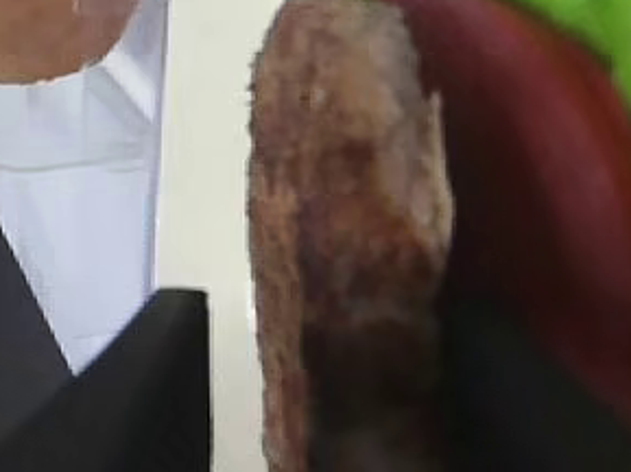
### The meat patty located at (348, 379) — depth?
Looks like 4.6 inches.

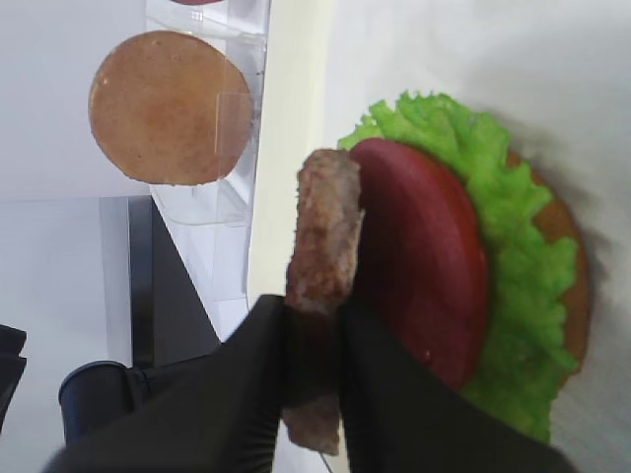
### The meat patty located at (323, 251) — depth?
Looks like 4.2 inches.

